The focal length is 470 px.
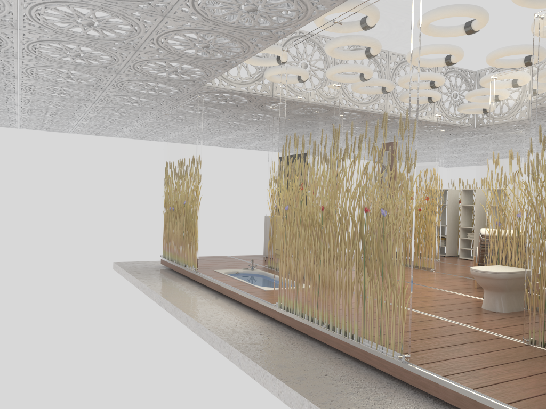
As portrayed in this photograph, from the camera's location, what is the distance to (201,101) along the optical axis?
7.01m

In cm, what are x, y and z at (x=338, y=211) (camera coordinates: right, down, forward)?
(53, 6, 383)

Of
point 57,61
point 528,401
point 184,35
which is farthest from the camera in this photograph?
point 57,61

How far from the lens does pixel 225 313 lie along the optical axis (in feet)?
16.7

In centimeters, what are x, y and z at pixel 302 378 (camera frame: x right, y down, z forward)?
(21, 121, 328)

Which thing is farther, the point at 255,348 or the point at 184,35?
the point at 184,35

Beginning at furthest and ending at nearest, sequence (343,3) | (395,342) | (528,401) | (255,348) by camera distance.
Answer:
(343,3) → (255,348) → (395,342) → (528,401)

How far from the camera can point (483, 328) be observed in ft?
13.7

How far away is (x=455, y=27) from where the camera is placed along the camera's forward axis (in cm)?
529

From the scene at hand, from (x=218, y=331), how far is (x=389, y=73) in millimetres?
2711

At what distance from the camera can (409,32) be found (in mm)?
3184

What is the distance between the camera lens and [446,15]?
189 inches

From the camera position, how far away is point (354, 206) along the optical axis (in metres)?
3.65

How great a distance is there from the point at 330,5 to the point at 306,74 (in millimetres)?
616

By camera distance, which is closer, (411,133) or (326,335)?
(411,133)

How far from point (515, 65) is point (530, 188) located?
344cm

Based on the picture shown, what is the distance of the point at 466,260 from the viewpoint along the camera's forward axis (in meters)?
9.76

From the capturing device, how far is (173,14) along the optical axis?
4454 millimetres

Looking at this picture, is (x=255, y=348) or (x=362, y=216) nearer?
(x=362, y=216)

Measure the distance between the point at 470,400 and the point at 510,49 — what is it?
4765 millimetres

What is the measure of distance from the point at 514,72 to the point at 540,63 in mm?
1710

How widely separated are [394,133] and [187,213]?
4529 millimetres

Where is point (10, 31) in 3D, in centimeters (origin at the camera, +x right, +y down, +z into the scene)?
(-280, -185, 505)
